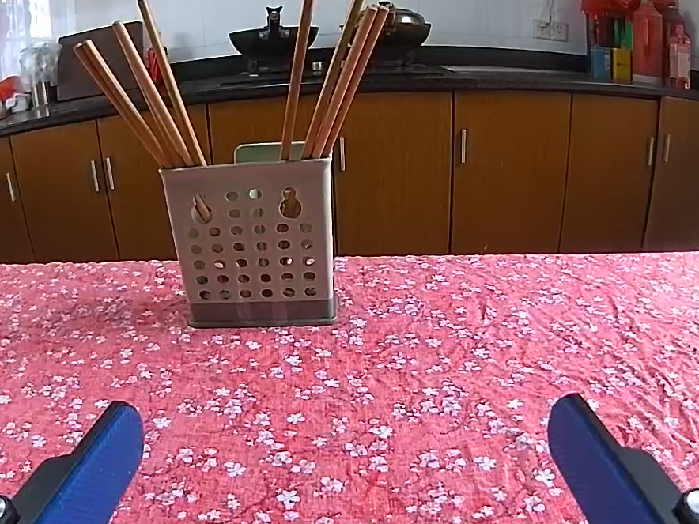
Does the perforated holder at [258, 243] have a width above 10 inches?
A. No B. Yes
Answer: A
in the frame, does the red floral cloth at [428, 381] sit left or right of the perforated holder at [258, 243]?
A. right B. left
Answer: A
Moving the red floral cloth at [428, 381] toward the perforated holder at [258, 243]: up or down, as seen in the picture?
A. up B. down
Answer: A
